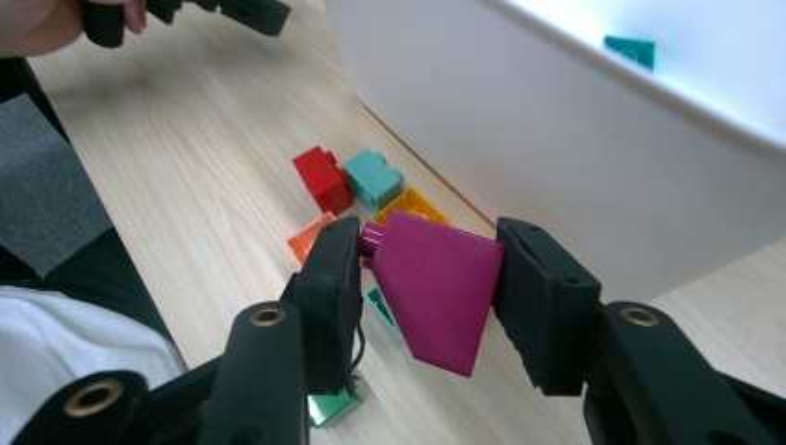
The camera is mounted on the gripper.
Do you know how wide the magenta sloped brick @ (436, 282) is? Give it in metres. Approximately 0.026 metres
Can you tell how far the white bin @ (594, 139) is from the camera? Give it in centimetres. Approximately 12.6 centimetres
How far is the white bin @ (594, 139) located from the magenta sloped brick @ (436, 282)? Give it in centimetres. Approximately 7.5 centimetres
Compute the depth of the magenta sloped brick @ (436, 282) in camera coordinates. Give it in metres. Approximately 0.091 metres
